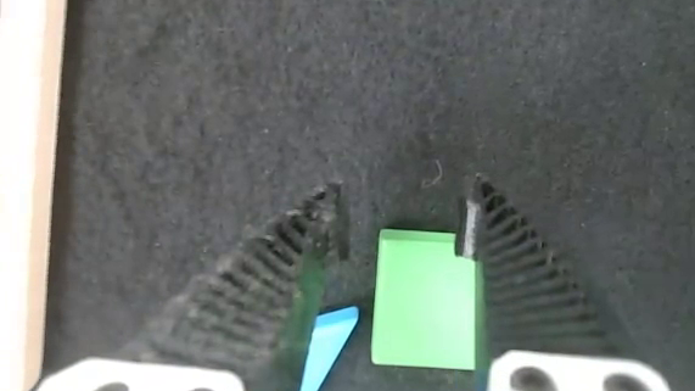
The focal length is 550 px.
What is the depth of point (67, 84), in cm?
14.0
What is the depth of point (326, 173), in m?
0.143
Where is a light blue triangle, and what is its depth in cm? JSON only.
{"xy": [325, 342], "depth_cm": 13.9}
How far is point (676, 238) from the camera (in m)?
0.146
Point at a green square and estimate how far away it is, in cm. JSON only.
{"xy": [426, 301], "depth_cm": 13.9}
